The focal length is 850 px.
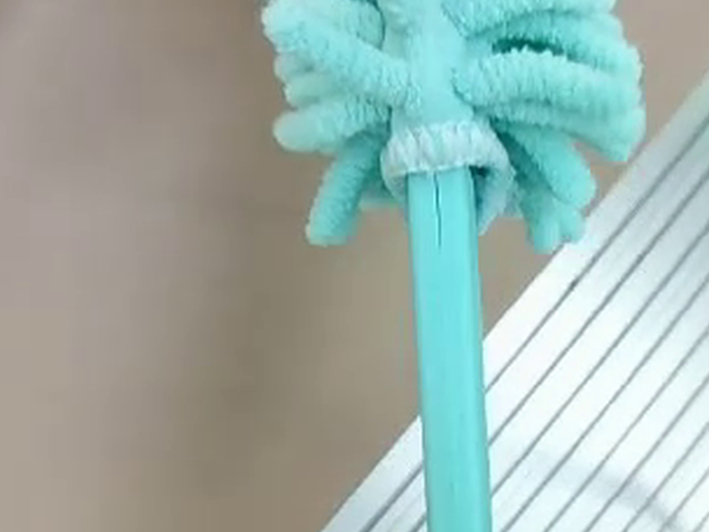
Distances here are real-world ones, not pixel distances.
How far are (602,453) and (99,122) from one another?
0.461m

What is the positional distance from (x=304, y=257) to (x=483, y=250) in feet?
0.336

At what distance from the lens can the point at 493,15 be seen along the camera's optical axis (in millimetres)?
114

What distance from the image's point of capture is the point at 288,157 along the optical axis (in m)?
0.455

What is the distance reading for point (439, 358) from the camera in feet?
0.390

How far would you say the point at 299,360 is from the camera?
0.460 m

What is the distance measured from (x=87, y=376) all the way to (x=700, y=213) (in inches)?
19.61

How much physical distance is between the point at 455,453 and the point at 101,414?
0.360 m

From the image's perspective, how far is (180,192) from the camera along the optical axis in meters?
0.445

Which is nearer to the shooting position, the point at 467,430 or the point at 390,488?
the point at 467,430

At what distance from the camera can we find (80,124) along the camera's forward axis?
43.2 cm

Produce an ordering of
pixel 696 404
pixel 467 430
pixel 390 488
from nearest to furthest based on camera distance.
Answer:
pixel 467 430 → pixel 390 488 → pixel 696 404

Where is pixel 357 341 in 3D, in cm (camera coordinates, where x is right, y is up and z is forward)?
(0.2, -4.2, 46.6)

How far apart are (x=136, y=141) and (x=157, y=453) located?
0.168m

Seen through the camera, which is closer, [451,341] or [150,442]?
[451,341]

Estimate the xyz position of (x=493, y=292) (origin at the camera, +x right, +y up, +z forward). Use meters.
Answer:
(0.079, -0.015, 0.480)

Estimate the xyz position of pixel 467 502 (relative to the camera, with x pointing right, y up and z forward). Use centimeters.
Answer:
(1.6, -3.3, 11.6)

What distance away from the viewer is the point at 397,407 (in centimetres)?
47.1

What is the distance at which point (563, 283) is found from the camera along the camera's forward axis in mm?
644

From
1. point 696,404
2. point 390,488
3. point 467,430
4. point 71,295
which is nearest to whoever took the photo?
point 467,430

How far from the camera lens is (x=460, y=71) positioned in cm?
11.5

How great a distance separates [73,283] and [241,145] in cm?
11.5

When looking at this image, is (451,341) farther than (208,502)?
No
